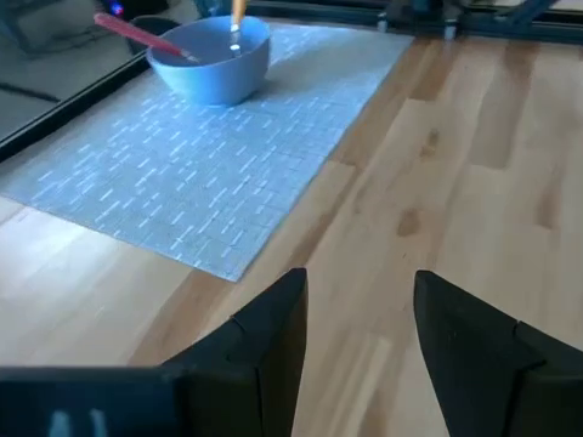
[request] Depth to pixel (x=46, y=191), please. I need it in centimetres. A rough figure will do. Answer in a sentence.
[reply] Pixel (x=46, y=191) has a depth from the camera of 45 cm.
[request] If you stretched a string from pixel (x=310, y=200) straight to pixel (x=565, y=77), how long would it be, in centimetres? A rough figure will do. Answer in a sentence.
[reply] The 3D distance between pixel (x=310, y=200) and pixel (x=565, y=77) comes to 38 cm.
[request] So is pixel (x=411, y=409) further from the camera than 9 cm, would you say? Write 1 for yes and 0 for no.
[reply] 1
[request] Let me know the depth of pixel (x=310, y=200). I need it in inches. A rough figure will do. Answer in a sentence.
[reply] The camera sees pixel (x=310, y=200) at a depth of 15 in.
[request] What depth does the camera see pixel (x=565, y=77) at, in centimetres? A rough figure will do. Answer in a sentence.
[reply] In this image, the depth of pixel (x=565, y=77) is roughly 47 cm.
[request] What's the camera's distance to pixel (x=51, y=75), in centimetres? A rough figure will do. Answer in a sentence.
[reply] From the lens, pixel (x=51, y=75) is about 292 cm away.
